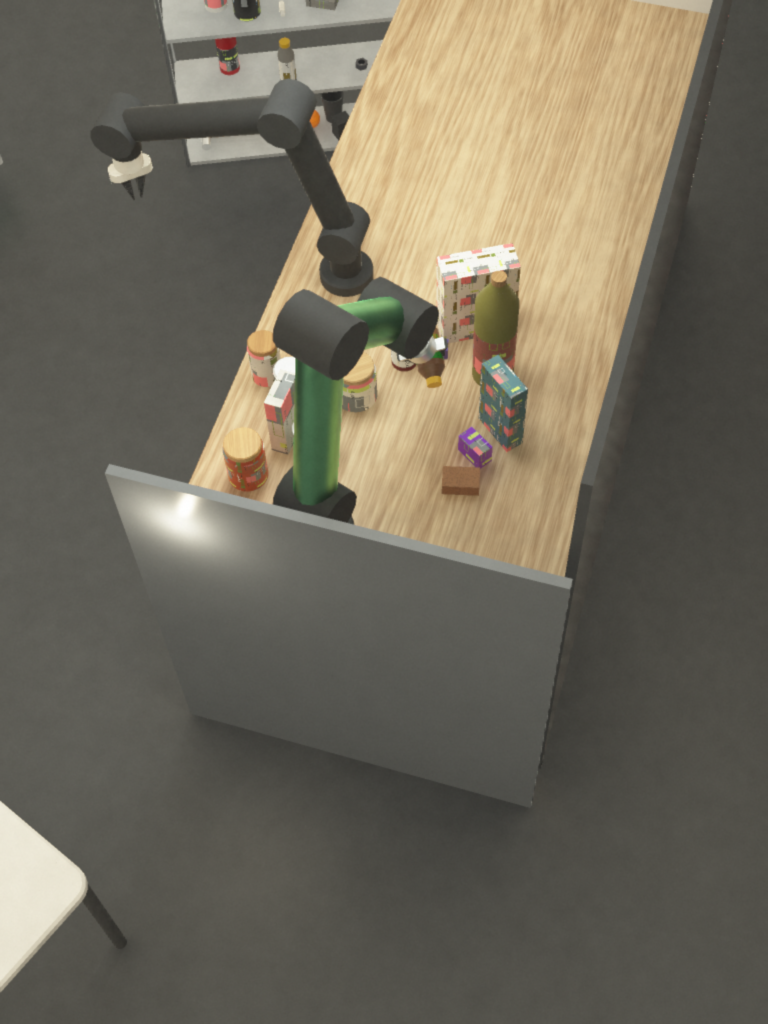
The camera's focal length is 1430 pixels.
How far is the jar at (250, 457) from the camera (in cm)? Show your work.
True size ≈ 7.8 cm
Opposite edges: (225, 463), (265, 455)
Size in pixels = √((265 - 225)² + (463 - 455)²) = 41 px
Distance = focal length × true size / size in pixels = 1430 × 7.8 / 41 = 272.0 cm
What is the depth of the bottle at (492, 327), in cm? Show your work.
True size ≈ 8.6 cm
Opposite edges: (474, 327), (517, 329)
Size in pixels = √((517 - 474)² + (329 - 327)²) = 43 px
Distance = focal length × true size / size in pixels = 1430 × 8.6 / 43 = 286.0 cm
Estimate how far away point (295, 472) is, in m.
2.62
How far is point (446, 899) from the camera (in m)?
3.12
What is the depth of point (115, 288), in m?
4.05
